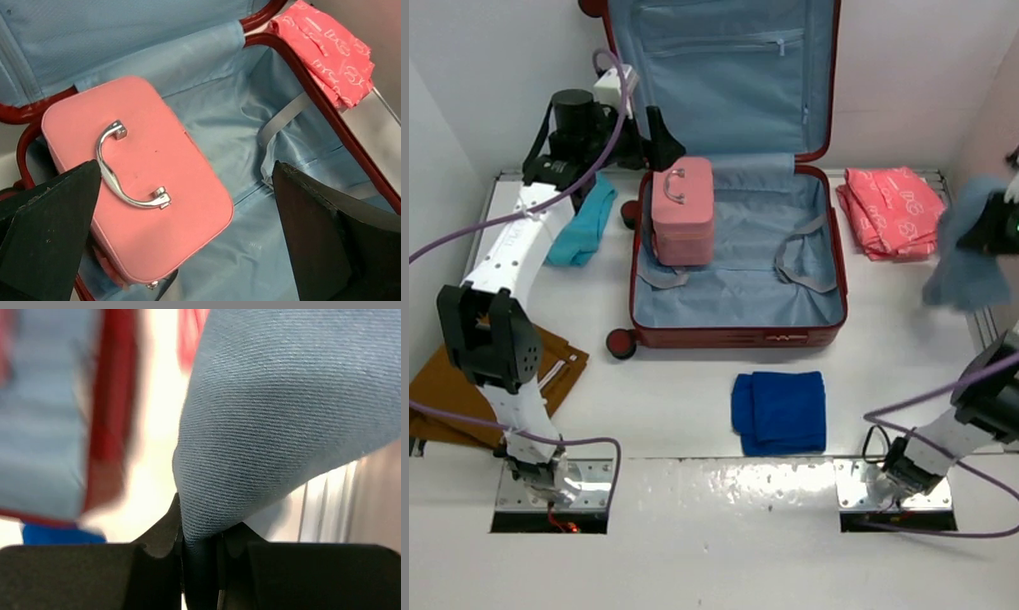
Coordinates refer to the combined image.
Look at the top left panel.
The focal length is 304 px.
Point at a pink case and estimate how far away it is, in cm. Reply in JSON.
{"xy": [135, 186], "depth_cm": 27.9}
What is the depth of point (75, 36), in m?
0.308
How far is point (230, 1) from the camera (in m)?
0.416
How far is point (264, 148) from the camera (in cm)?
50.4
